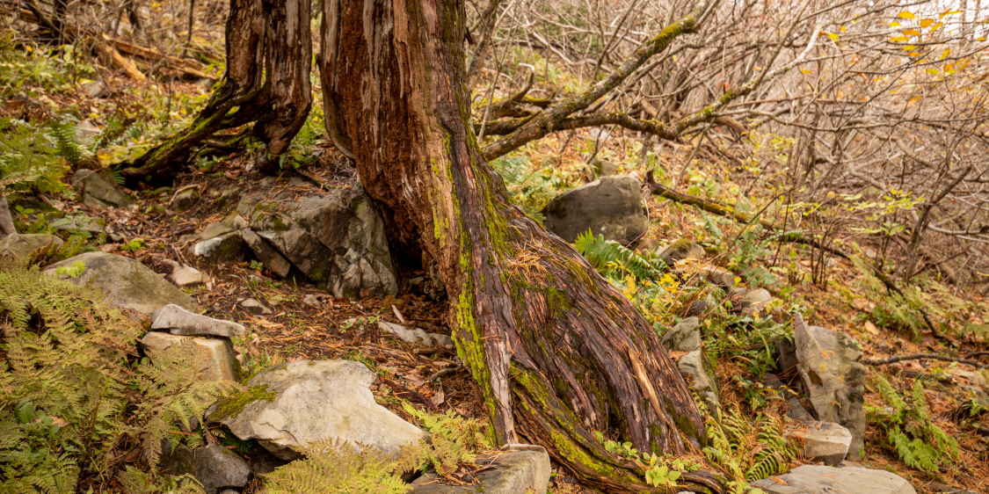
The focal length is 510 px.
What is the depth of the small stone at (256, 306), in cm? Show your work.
Endpoints: (244, 299), (269, 314)
True size ≈ 22.6 cm
Apparent size = √((269 - 244)² + (314 - 299)²) = 29 px
Depth = focal length × true size / apparent size = 510 × 22.6 / 29 = 397.4 cm
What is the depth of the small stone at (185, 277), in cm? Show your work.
Endpoints: (170, 277), (203, 274)
True size ≈ 26.3 cm
Apparent size = √((203 - 170)² + (277 - 274)²) = 33 px
Depth = focal length × true size / apparent size = 510 × 26.3 / 33 = 406.5 cm
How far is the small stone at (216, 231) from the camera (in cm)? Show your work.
Endpoints: (200, 239), (233, 228)
True size ≈ 30.2 cm
Apparent size = √((233 - 200)² + (239 - 228)²) = 35 px
Depth = focal length × true size / apparent size = 510 × 30.2 / 35 = 440.1 cm
